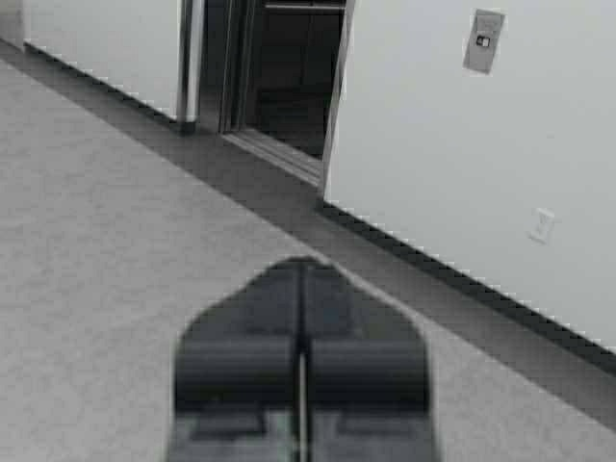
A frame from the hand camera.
**Question:** What's the distance to the spot at (528, 212) from the camera position? No need to be exact.
**Answer:** The spot at (528, 212) sits about 2.3 m away.

**Question:** How much more distant from the viewpoint is the spot at (45, 74) than the spot at (460, 246)? No need to be exact.
**Answer:** The spot at (45, 74) is farther by 1.7 m.

**Question:** The spot at (467, 401) or the spot at (452, 304), which one's closer?
**Answer:** The spot at (467, 401) is closer.

**Question:** Quick sanity check: the spot at (128, 295) more than 5 m out from the camera?
**Answer:** Nope

